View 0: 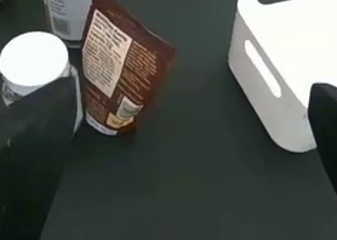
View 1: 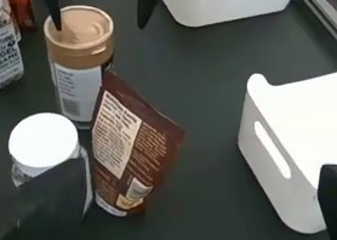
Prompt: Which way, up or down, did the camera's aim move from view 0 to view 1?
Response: up

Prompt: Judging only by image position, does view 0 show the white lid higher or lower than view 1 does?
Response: higher

